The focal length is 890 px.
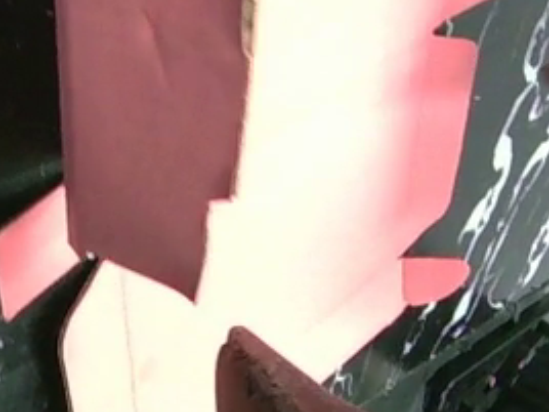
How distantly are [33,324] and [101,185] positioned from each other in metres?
0.051

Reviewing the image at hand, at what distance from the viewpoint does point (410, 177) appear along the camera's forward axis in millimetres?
285

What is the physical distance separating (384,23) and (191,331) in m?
0.088

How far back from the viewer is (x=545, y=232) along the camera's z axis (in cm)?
46.2

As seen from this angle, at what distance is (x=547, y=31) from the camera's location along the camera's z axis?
329 mm

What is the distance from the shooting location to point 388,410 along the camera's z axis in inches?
16.01

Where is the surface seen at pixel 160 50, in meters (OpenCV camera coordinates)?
(-0.015, -0.020, 0.116)

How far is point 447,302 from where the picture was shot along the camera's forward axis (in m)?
0.393

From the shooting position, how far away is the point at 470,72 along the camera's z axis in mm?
284

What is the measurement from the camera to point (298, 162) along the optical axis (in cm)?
22.5

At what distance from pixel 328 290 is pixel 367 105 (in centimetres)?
6.5

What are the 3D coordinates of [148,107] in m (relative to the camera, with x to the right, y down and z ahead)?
(-0.018, -0.014, 0.123)

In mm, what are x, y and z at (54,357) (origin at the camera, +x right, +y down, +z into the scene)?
(-47, 32, 184)

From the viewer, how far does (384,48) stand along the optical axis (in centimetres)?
23.1

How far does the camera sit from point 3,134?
14.3 cm

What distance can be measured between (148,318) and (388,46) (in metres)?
0.091
